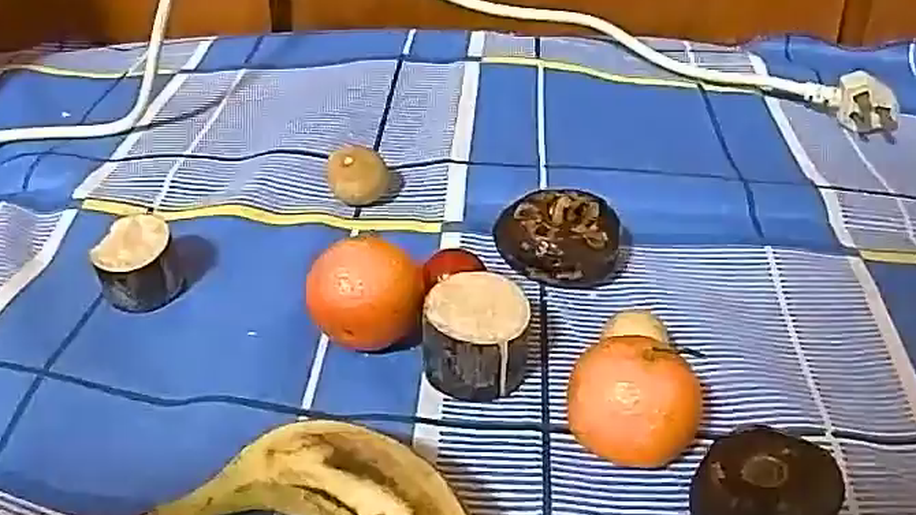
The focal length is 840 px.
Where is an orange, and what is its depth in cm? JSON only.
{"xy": [636, 398], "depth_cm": 23.6}
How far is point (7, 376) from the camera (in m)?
0.256
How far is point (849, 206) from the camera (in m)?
0.364
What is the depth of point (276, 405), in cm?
26.3
